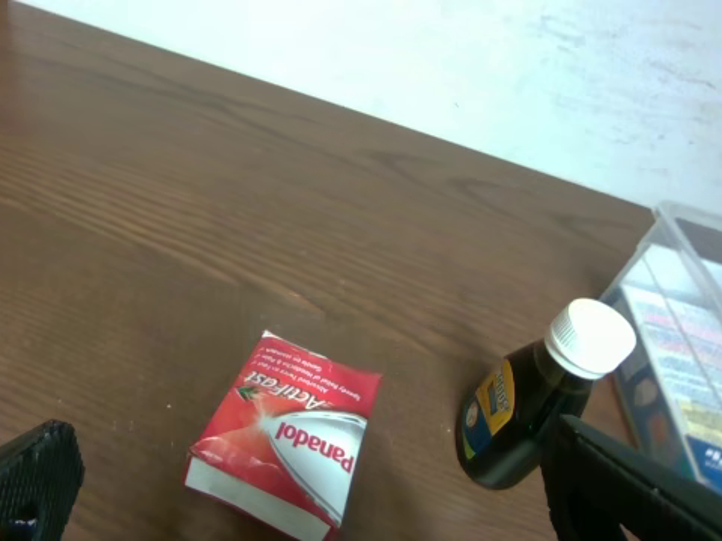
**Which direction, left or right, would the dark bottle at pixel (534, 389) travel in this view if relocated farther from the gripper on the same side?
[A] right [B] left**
A

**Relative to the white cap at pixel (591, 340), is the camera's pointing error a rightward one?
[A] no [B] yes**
A

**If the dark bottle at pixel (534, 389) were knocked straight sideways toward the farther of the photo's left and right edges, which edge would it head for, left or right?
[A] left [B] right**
A

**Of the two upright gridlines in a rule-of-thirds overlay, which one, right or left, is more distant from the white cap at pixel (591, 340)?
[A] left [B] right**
A

